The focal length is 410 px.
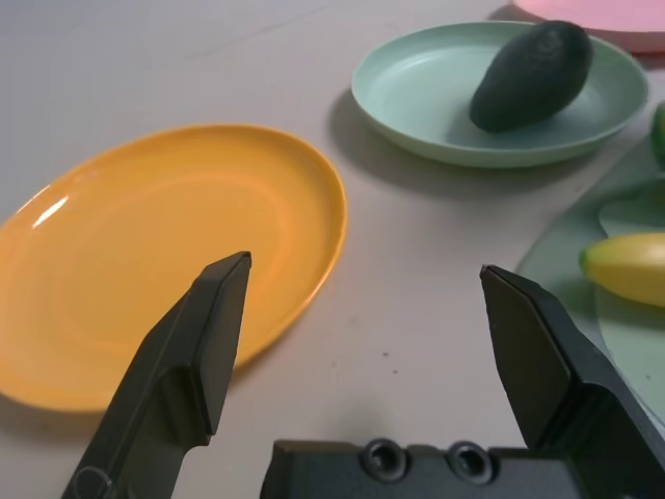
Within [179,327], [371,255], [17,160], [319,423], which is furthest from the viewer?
[17,160]

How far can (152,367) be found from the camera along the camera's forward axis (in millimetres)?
77

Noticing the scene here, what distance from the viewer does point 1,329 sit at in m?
0.204

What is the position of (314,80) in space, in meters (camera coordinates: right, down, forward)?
(-0.016, -0.149, 0.356)

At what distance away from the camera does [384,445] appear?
6.1cm

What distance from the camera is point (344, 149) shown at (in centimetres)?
28.8

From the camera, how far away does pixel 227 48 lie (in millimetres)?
425

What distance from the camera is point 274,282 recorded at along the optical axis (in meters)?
0.216

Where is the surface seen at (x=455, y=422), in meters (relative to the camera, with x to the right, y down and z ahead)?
(0.047, 0.064, 0.155)

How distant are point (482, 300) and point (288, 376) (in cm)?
9.6

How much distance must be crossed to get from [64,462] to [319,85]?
0.307 meters

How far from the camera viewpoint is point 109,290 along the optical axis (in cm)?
22.3

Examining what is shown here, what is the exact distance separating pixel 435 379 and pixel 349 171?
0.495 ft

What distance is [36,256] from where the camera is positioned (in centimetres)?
23.8

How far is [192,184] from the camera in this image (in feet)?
0.907

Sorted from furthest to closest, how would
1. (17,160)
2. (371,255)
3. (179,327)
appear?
1. (17,160)
2. (371,255)
3. (179,327)

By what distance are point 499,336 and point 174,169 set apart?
0.246 m

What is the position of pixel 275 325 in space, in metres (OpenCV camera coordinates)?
(-0.026, 0.034, 0.187)

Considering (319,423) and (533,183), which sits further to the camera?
(533,183)

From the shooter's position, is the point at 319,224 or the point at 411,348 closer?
the point at 411,348

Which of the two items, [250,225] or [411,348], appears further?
[250,225]

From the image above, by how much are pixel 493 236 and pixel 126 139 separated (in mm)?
286

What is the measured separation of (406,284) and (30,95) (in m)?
0.438
